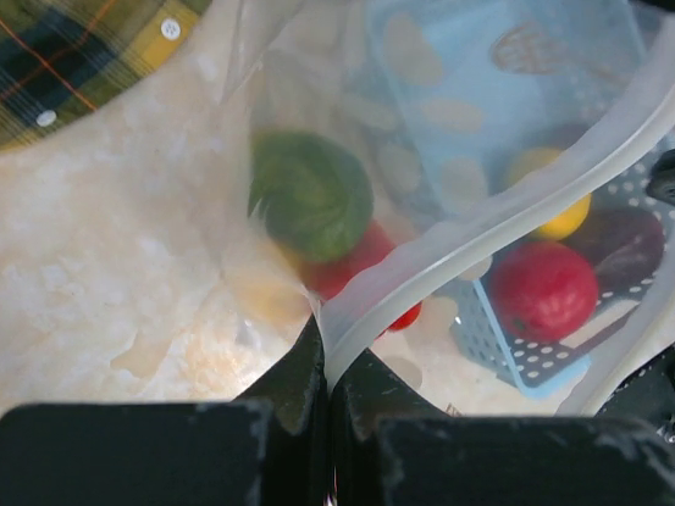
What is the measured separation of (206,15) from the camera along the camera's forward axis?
34.3cm

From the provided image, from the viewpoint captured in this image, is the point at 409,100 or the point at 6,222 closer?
the point at 6,222

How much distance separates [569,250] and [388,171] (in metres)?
0.152

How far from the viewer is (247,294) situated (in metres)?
0.351

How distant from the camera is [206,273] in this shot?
1.133 feet

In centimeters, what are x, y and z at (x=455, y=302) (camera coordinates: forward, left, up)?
(37.6, -9.3, -3.9)

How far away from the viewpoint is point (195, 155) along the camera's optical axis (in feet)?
1.122

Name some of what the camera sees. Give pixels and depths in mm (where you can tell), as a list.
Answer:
- zip-top bag (300,42): 358 mm
- green fruit (310,194)

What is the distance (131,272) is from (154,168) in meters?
0.074

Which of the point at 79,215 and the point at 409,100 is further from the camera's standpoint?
the point at 409,100

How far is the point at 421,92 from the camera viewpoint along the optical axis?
0.371 metres

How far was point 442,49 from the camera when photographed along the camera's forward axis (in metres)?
0.372

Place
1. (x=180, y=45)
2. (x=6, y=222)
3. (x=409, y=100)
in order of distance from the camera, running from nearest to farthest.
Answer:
(x=6, y=222)
(x=180, y=45)
(x=409, y=100)

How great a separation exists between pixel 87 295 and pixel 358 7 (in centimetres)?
28.5

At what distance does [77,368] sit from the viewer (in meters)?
0.319

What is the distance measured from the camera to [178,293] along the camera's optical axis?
0.339 meters

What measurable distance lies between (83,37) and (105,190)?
0.330ft

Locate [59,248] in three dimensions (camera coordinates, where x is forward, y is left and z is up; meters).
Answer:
(0.315, 0.187, 0.003)
